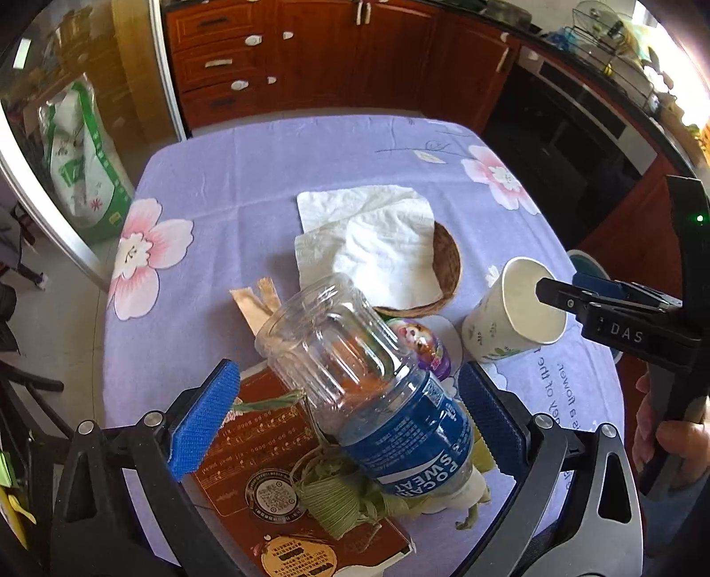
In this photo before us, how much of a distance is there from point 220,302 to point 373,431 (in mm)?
178

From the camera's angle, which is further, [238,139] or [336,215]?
[238,139]

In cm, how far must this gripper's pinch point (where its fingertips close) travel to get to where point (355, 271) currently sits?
9.3

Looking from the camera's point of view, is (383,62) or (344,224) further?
(383,62)

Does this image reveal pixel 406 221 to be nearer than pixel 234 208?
Yes

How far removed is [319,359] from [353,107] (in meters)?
1.447

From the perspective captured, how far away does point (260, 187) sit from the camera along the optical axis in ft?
0.954

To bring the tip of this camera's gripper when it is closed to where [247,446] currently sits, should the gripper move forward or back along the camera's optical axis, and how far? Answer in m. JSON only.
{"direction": "forward", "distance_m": 0.022}

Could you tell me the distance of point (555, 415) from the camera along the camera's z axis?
0.651ft

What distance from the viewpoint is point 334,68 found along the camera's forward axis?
0.962 m

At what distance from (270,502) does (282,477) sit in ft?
0.071

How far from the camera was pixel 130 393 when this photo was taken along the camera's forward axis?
17.0 centimetres

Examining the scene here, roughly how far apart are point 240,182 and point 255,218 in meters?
0.066

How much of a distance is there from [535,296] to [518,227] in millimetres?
179

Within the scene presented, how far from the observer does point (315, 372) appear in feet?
0.378

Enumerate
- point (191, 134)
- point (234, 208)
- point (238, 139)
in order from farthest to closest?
1. point (191, 134)
2. point (238, 139)
3. point (234, 208)

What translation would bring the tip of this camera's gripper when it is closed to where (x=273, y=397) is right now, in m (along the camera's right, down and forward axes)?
(-0.049, 0.039, 0.040)

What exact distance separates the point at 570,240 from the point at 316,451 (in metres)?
0.900

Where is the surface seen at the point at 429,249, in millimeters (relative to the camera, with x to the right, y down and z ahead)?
(77, -36, 244)

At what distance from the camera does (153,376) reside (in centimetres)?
18.2

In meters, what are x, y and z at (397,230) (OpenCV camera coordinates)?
(0.045, -0.052, 0.237)

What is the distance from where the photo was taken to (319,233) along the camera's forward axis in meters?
0.227

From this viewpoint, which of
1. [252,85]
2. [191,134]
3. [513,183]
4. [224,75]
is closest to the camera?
[513,183]

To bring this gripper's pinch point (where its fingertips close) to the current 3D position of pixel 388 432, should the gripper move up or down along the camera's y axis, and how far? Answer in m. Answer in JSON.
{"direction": "down", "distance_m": 0.024}

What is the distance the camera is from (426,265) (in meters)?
0.243

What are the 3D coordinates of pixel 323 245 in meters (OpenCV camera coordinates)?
(-0.019, -0.035, 0.221)

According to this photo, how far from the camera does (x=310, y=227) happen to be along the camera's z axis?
269 millimetres
